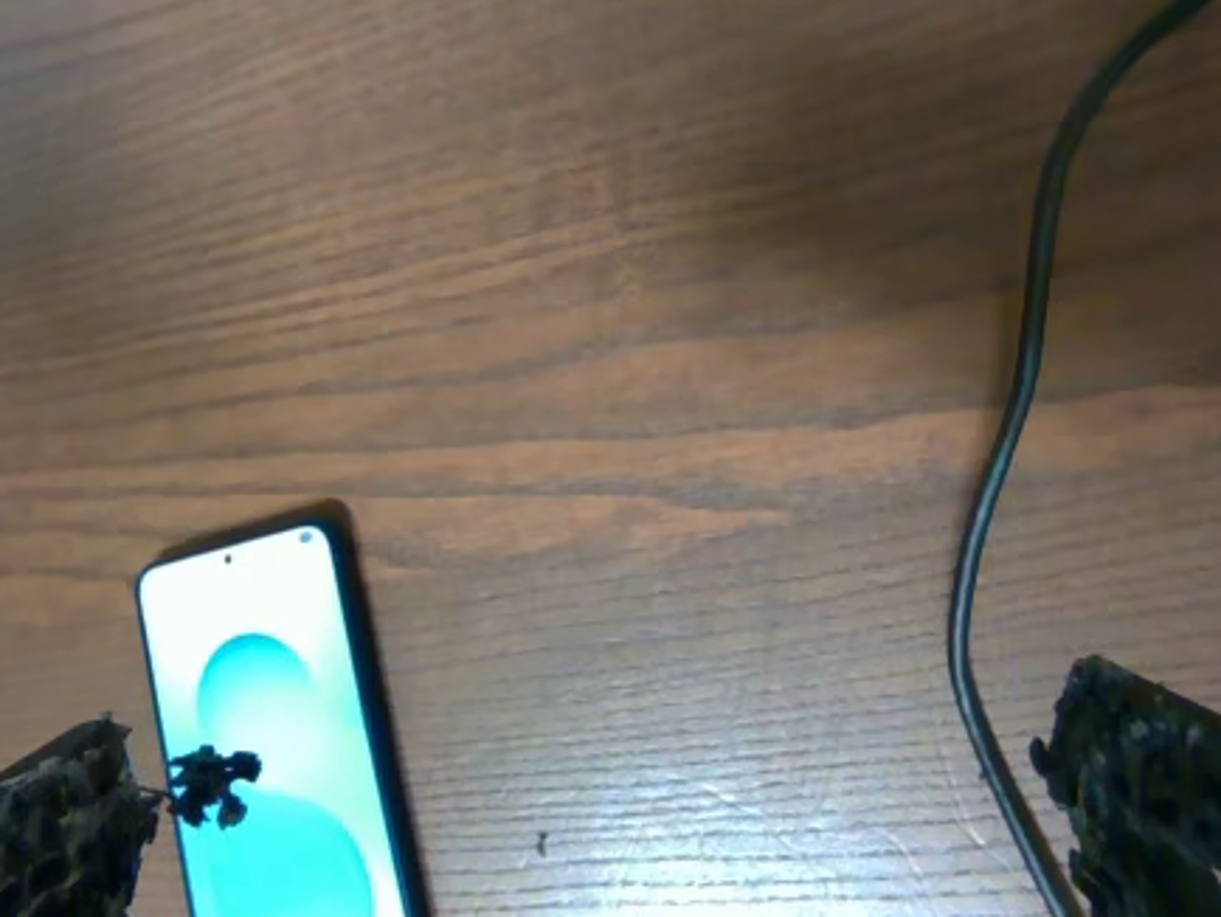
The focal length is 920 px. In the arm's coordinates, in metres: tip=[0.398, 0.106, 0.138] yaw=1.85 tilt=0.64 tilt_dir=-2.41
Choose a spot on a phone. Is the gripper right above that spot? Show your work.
Phone: at (251, 600)
Going straight down, the gripper lands at: (739, 653)
Offset right in the image ~ -0.141 m
Offset up in the image ~ 0.011 m
Image right, in the arm's axes = (cos(yaw), sin(yaw)) = (cos(1.85), sin(1.85)) = (-0.276, 0.961)
Image up, in the arm's axes = (-sin(yaw), cos(yaw)) = (-0.961, -0.276)
Move = offset right * image right + offset up * image up = -0.141 * (-0.276, 0.961) + 0.011 * (-0.961, -0.276) = (0.028, -0.139) m
New position = tip + move = (0.398, 0.106) + (0.028, -0.139) = (0.426, -0.033) m
Length of the move = sqrt(0.028**2 + (-0.139)**2) = 0.142 m
Lined up (within 0.02 m)? 0.142 >= 0.02, so no
